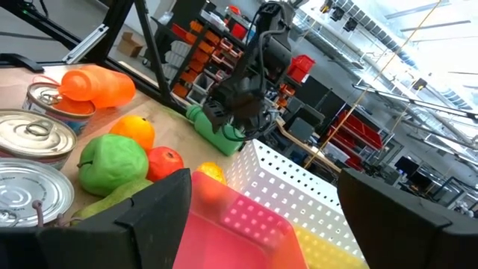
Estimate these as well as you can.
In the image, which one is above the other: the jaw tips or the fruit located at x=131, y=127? The fruit located at x=131, y=127.
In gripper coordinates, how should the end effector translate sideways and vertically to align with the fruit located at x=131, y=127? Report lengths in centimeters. Left by 17.8 centimeters, then down by 6.3 centimeters.
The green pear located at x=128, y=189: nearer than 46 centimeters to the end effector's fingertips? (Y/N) Y.
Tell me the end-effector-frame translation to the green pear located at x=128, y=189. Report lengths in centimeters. Left by 13.1 centimeters, then down by 9.0 centimeters, then forward by 12.7 centimeters.
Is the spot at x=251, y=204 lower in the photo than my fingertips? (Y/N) Y.
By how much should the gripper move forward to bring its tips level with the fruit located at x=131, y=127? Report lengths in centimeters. 25.6 centimeters.
